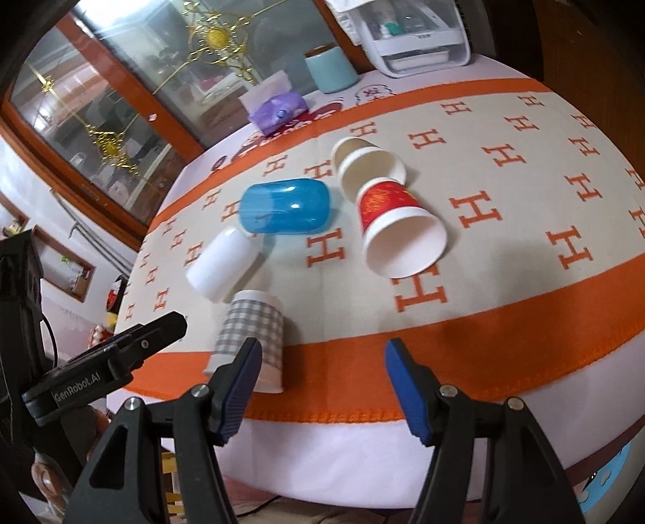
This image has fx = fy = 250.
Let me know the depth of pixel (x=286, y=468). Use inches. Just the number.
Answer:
7.0
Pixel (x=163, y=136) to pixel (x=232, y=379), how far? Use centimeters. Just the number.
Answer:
96.2
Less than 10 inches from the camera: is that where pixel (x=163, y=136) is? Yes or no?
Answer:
no
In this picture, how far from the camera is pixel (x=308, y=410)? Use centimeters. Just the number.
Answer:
19.7
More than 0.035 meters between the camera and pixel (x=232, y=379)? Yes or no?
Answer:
yes
